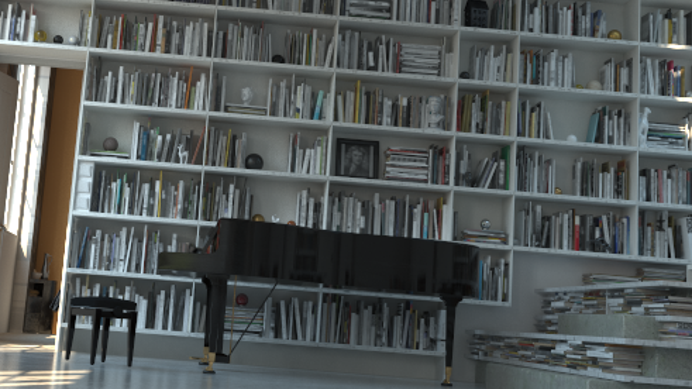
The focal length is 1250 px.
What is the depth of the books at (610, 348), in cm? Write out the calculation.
Opposite edges: (585, 347), (643, 348)
True span ≈ 27.4 cm
Span in pixels = √((643 - 585)² + (348 - 347)²) = 58 px
Depth = focal length · true span / span in pixels = 1250 · 27.4 / 58 = 590.5 cm
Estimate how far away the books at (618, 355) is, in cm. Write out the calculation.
Opposite edges: (586, 355), (643, 355)
True span ≈ 26.9 cm
Span in pixels = 643 - 586 = 57 px
Depth = focal length · true span / span in pixels = 1250 · 26.9 / 57 = 589.9 cm
